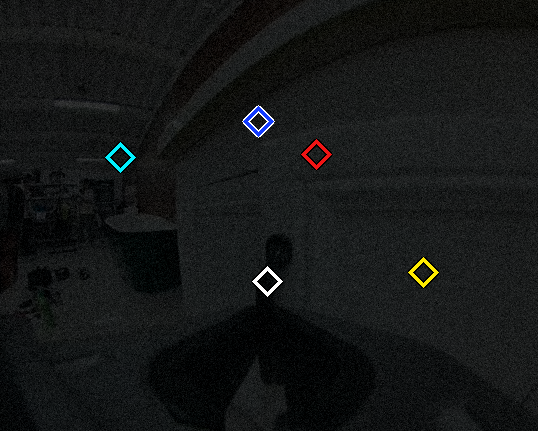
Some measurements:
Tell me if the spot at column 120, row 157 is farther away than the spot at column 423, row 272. yep
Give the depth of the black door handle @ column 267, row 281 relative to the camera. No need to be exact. 10 cm
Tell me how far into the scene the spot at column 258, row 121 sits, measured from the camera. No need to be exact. 20 cm
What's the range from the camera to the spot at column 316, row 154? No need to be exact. 11 cm
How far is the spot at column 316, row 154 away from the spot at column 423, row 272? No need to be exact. 11 cm
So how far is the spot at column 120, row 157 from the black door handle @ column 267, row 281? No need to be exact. 604 cm
